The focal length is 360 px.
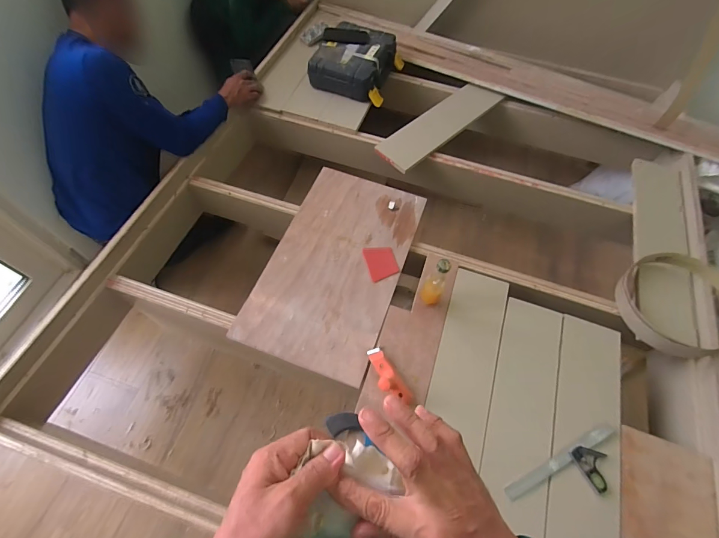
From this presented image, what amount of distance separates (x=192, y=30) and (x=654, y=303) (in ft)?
6.496

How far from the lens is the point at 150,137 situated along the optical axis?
1091mm

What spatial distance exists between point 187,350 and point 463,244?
119.0 cm

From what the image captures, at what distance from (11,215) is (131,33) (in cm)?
72.2

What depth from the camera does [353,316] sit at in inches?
37.77

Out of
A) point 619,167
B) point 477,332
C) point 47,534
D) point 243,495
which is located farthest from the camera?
point 619,167

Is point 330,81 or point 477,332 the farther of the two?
point 330,81

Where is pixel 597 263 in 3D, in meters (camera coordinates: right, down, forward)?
(1.004, -0.024, 1.516)

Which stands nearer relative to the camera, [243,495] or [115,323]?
[243,495]

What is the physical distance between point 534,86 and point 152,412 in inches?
73.02

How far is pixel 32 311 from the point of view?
135.4 cm

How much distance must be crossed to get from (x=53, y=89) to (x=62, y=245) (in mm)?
634

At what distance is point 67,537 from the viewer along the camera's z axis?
3.505ft

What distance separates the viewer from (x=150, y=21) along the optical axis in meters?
1.205

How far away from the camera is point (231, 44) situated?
5.367ft

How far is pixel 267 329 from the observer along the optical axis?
0.931 metres

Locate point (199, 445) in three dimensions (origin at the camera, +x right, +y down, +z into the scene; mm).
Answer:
(-523, 578, 1179)

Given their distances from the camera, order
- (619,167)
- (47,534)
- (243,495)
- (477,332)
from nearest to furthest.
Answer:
(243,495) < (477,332) < (47,534) < (619,167)

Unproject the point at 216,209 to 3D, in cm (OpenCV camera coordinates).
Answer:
(-52.4, -21.9, 131.6)

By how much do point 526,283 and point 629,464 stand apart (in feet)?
1.572

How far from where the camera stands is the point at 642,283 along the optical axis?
1.067 metres

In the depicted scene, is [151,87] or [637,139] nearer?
[151,87]

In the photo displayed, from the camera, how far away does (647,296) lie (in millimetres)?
1066
